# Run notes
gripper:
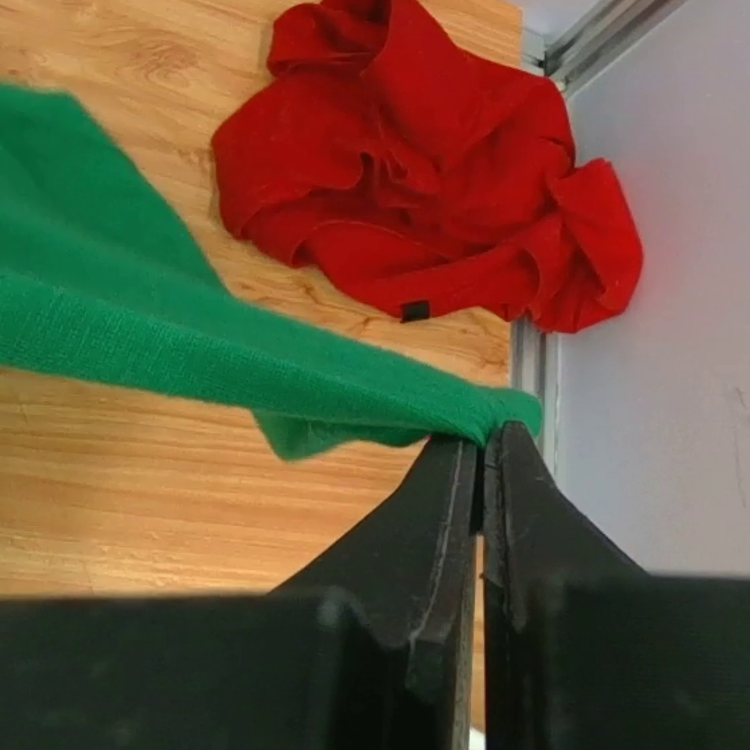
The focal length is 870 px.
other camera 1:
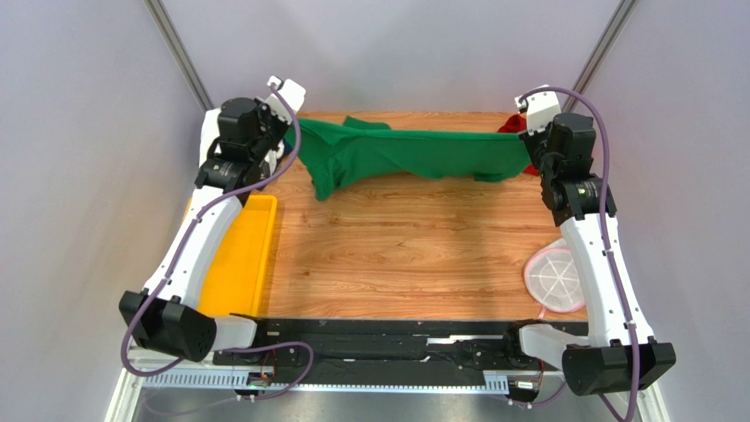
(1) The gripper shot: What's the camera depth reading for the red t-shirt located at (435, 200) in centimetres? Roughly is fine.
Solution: roughly 51 cm
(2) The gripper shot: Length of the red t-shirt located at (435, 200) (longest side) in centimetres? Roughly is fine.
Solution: roughly 26 cm
